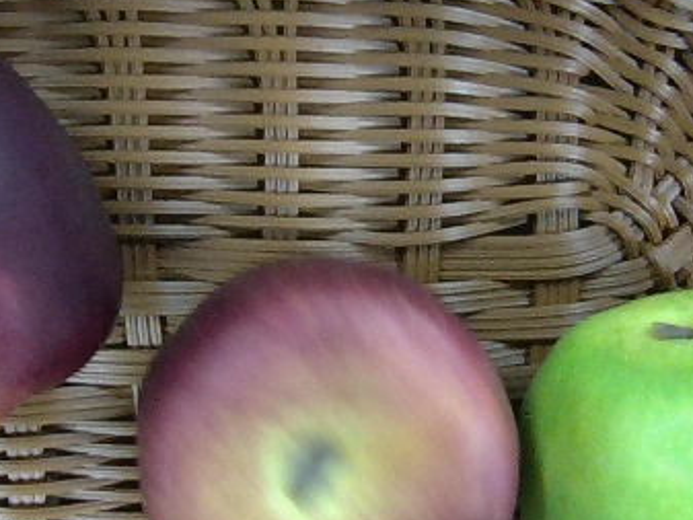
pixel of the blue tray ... No blue tray in view.
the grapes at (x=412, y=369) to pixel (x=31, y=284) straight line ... Not in the image.
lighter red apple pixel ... (x=325, y=457)
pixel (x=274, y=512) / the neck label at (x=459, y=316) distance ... Not visible.
